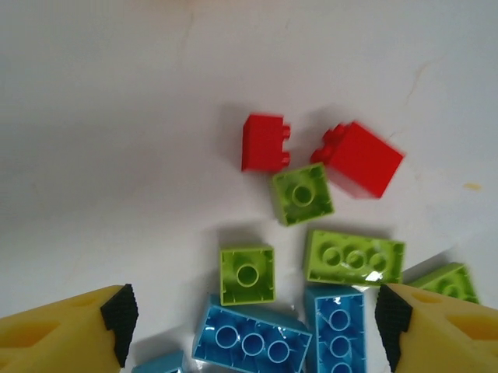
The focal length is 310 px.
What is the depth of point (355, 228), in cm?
20.9
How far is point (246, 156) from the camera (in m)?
0.18
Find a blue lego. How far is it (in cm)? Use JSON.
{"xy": [334, 308], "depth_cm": 18.3}
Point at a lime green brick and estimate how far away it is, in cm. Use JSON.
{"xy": [247, 266], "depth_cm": 18.3}
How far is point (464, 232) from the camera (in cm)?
22.1
